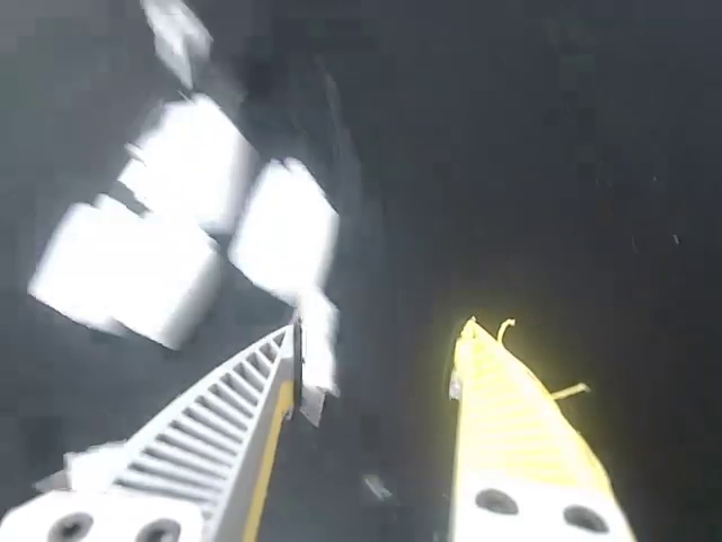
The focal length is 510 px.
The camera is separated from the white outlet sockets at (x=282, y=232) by 0.242 m.
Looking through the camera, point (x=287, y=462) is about 0.214 m away.
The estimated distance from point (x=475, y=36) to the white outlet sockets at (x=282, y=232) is 0.185 m.
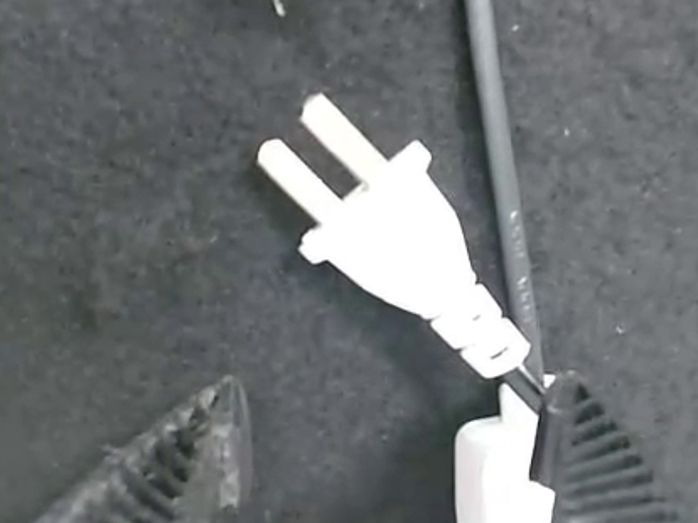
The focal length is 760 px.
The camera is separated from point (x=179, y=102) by 0.122 m.
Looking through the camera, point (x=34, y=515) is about 0.127 m away.
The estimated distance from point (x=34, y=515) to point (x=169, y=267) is 0.049 m.
